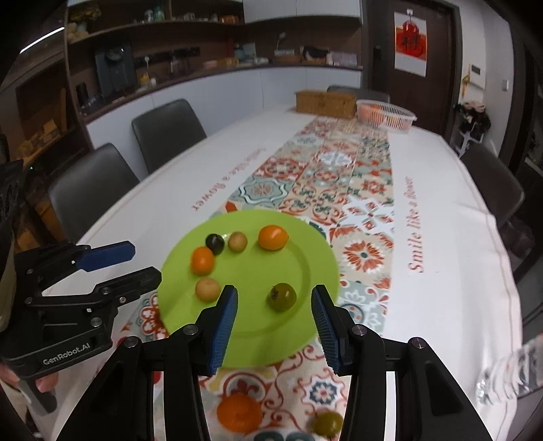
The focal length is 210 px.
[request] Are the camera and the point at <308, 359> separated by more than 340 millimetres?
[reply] No.
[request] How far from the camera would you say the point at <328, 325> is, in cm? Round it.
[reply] 8 centimetres.
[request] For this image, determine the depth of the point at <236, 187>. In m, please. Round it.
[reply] 0.40 metres.
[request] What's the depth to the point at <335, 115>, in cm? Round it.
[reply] 74 centimetres.
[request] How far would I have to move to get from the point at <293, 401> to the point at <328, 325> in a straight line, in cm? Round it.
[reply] 13 centimetres.
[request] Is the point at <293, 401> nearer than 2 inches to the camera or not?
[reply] No.
